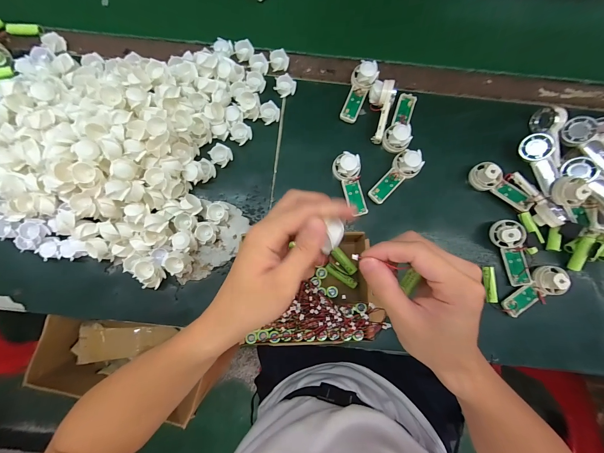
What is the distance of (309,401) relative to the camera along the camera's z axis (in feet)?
1.33

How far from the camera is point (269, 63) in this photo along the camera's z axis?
426 mm

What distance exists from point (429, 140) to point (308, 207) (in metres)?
0.35

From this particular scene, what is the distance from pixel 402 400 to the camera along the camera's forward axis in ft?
1.50

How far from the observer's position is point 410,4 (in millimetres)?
622

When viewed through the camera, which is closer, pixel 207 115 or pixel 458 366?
pixel 458 366

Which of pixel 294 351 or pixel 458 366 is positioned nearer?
pixel 458 366

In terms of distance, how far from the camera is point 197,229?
389 millimetres

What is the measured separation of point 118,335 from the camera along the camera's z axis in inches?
32.05

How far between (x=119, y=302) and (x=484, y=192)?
0.56 metres

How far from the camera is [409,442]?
14.70 inches

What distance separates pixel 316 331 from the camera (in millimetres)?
330

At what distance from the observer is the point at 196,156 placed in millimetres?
410

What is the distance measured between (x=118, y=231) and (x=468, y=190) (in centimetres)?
51.4

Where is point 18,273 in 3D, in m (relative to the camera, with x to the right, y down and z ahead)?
(-0.391, 0.065, 0.377)

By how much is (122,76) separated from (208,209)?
212mm

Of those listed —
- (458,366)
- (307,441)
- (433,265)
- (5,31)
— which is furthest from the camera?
(5,31)

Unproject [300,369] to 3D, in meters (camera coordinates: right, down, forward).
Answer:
(-0.003, 0.260, 0.497)

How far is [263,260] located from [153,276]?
238mm

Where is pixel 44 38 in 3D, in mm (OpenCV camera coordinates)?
(-388, -283, 414)

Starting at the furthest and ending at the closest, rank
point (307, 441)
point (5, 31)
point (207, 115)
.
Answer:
point (5, 31), point (207, 115), point (307, 441)

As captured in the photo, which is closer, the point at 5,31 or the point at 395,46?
the point at 5,31

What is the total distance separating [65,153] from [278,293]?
0.32 metres
